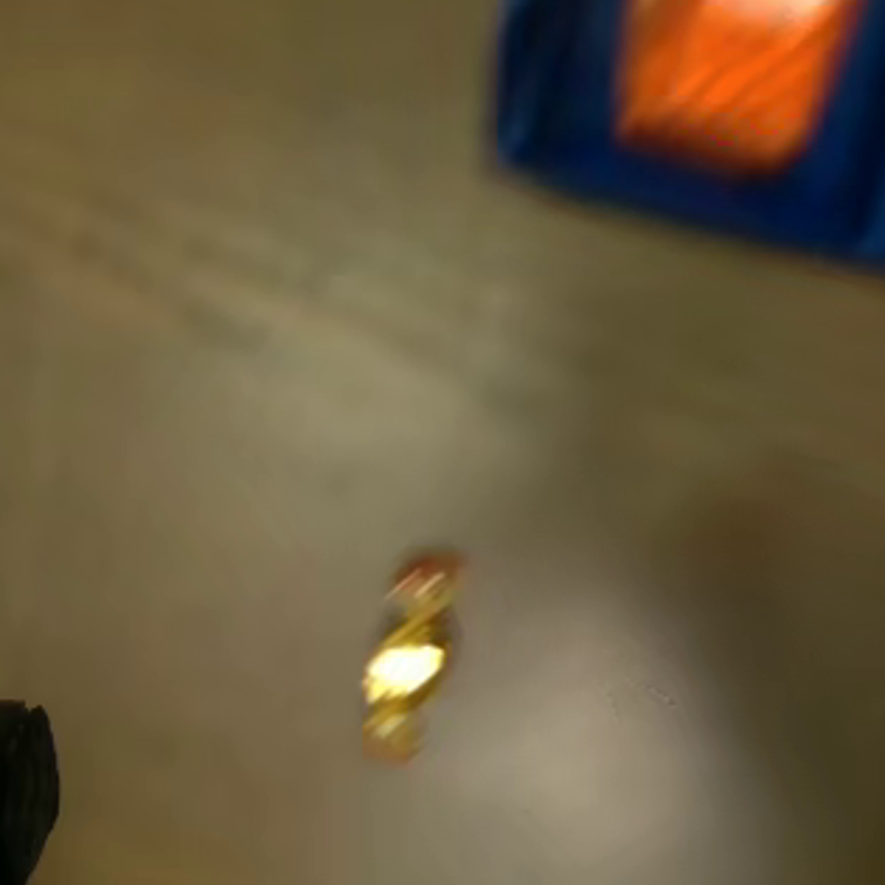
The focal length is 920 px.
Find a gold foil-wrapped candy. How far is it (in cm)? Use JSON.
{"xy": [405, 670], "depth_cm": 26.6}
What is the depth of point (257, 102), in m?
0.265
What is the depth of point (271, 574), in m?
0.269
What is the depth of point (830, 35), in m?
0.202
